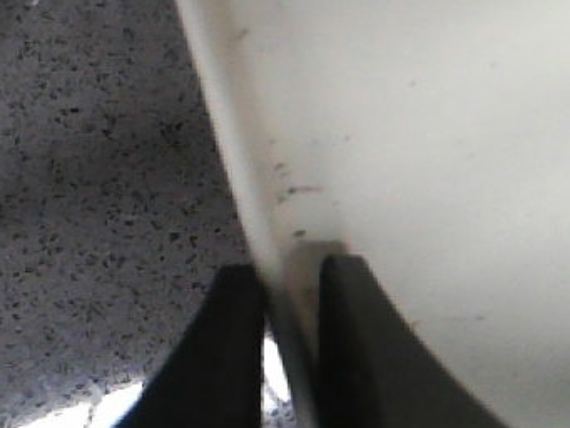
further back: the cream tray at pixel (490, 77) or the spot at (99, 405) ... the spot at (99, 405)
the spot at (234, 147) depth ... 12.3 centimeters
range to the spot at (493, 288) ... 13.2 centimeters
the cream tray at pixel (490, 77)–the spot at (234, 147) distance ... 4.0 centimeters
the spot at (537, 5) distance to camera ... 11.9 centimeters
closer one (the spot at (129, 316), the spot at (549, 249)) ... the spot at (549, 249)
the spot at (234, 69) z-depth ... 11.9 centimeters
